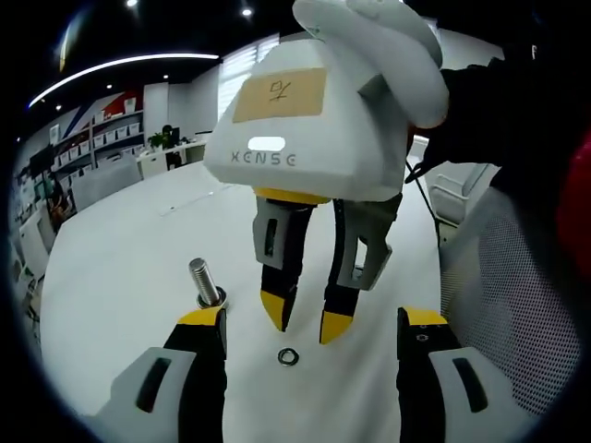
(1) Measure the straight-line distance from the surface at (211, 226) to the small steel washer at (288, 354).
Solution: 0.284 metres.
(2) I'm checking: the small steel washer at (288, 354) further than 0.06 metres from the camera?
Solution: Yes.
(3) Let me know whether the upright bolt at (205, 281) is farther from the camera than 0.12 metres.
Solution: Yes.
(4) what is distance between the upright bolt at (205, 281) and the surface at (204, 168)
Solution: 0.833 metres.
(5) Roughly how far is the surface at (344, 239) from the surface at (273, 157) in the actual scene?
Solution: 0.078 metres.
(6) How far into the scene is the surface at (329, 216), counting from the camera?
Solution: 0.402 metres.
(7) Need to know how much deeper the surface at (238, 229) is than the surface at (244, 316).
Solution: 0.157 metres.
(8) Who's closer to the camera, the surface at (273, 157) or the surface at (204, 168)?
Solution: The surface at (273, 157).
